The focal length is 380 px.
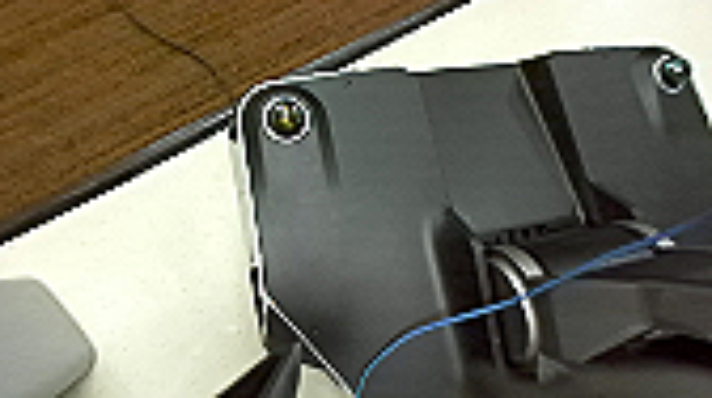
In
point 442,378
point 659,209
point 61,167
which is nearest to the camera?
point 442,378

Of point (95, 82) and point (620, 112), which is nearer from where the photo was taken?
point (620, 112)

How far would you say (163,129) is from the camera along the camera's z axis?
2.259 ft

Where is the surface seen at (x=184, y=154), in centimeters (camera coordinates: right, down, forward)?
(-30.6, -8.0, 68.5)

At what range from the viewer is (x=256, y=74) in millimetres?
731

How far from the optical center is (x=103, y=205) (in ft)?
2.15

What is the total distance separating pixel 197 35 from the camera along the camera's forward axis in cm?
72.0

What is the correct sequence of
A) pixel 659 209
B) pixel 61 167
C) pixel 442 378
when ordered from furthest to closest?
pixel 61 167 > pixel 659 209 > pixel 442 378

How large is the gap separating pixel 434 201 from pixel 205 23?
57.5cm

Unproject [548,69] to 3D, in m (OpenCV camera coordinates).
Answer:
(0.271, -0.182, 0.540)

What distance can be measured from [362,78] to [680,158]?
46.3 centimetres

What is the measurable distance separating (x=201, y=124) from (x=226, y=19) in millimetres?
216

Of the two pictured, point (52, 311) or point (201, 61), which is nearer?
point (52, 311)

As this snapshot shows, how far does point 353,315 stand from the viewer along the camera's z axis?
39.7 centimetres

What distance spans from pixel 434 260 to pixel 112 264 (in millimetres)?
547

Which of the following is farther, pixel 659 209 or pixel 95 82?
pixel 95 82

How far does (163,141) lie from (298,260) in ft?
1.40

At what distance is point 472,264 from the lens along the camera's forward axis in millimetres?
398

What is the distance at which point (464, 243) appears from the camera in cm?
40.8

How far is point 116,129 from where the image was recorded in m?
0.68

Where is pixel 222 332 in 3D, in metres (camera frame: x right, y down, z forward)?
(-0.232, 0.232, 0.667)

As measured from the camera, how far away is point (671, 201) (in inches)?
20.61

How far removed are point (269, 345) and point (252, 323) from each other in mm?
304
